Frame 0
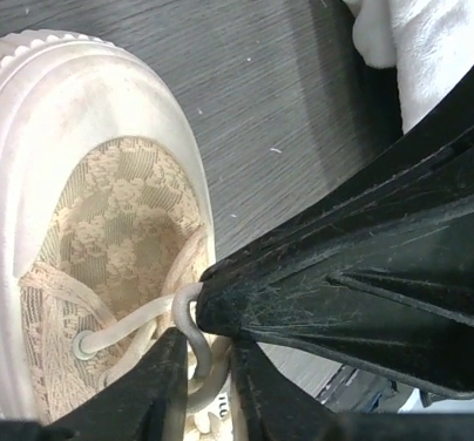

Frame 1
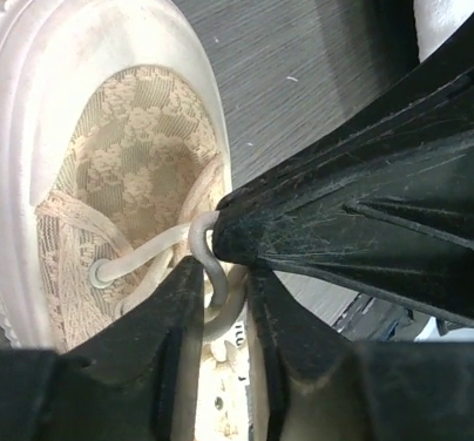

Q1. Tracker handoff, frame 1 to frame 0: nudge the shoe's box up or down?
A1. Down.

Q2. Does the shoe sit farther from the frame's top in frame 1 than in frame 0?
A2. No.

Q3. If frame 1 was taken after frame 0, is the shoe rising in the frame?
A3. Yes.

